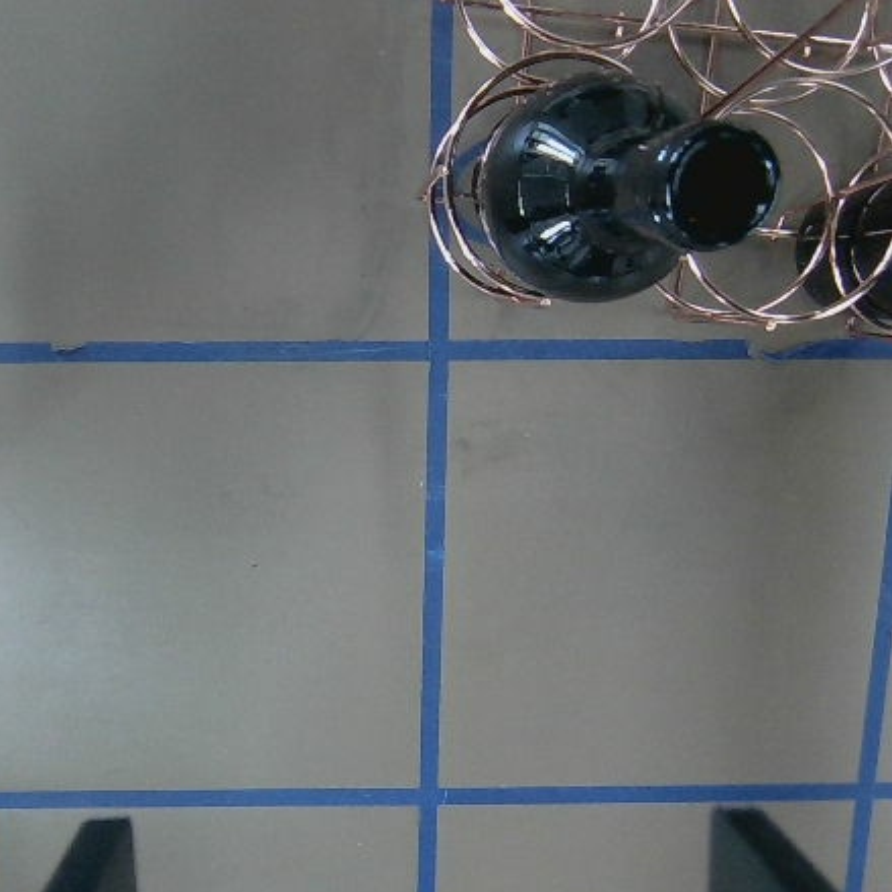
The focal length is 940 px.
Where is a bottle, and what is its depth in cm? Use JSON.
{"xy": [606, 181], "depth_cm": 25.4}
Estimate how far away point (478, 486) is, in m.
0.475
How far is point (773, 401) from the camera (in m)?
0.468
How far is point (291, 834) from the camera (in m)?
0.510
